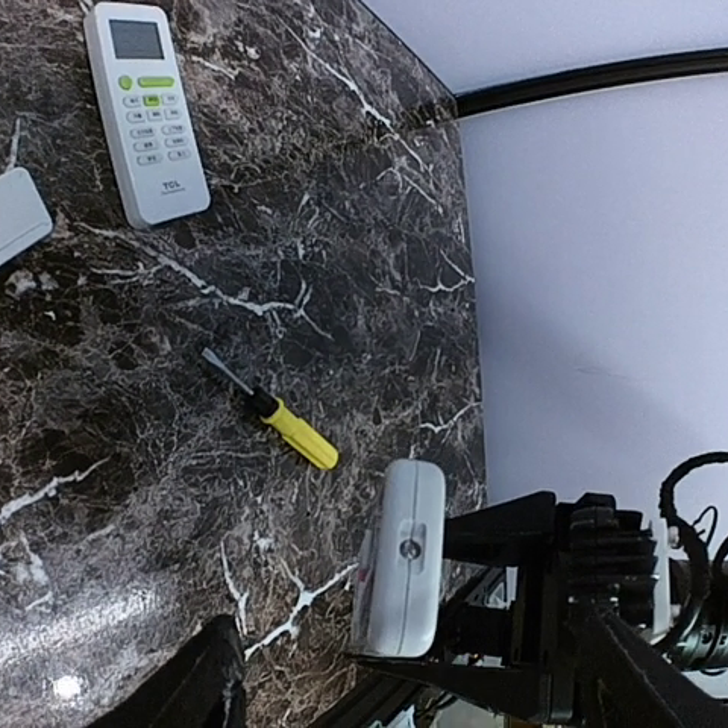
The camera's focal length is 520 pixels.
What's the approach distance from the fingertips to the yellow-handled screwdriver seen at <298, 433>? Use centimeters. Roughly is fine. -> 24 cm or so.
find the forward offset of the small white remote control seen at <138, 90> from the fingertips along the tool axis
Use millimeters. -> Looks like 214 mm.
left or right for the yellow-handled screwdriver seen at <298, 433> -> The answer is left.
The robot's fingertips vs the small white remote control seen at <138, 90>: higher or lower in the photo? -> In the photo, the robot's fingertips appear lower than the small white remote control seen at <138, 90>.
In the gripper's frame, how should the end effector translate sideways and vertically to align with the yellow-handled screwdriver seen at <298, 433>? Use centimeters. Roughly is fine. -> The alignment correction needed for the yellow-handled screwdriver seen at <298, 433> in the end effector's frame is 7 cm to the left and 10 cm down.
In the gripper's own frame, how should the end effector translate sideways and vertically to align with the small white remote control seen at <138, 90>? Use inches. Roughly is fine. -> The gripper should go 6 in to the left and 5 in up.
